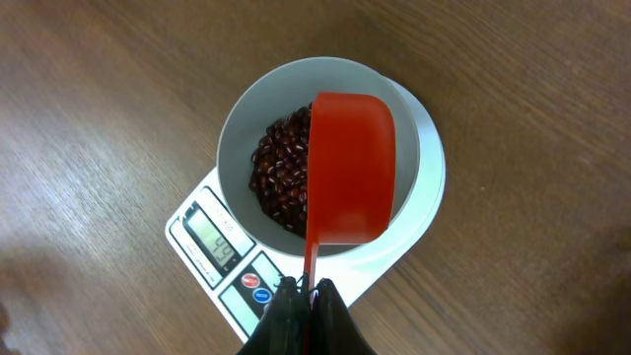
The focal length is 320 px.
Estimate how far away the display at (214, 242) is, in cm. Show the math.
Real size ≈ 5.0 cm
Edges: (193, 213), (228, 260)
Size in the image = sqrt((228 - 193)^2 + (260 - 213)^2) = 59 px
Depth = focal length * real size / size in the image = 320 * 5.0 / 59 = 27.1 cm
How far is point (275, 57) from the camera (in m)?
0.301
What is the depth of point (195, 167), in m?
0.299
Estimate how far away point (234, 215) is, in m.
0.189
